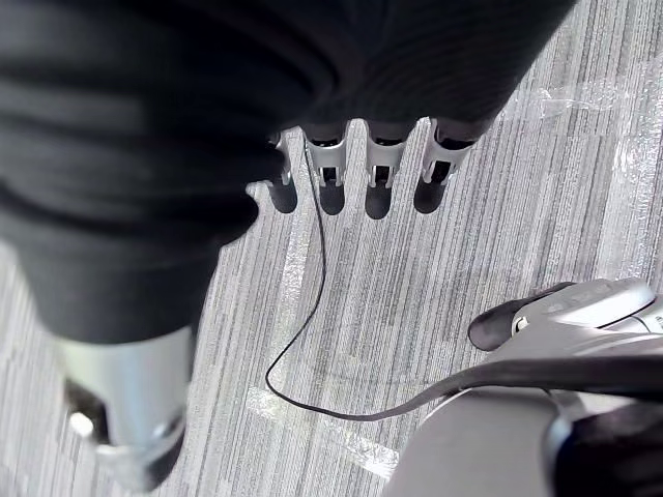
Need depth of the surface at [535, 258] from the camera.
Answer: Around 50.9 cm
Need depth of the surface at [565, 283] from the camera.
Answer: Around 48.7 cm
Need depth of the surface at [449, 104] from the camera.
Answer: Around 7.7 cm
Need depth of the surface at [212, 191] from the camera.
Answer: Around 5.3 cm
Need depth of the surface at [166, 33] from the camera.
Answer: Around 4.0 cm
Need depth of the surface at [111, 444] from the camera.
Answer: Around 6.6 cm
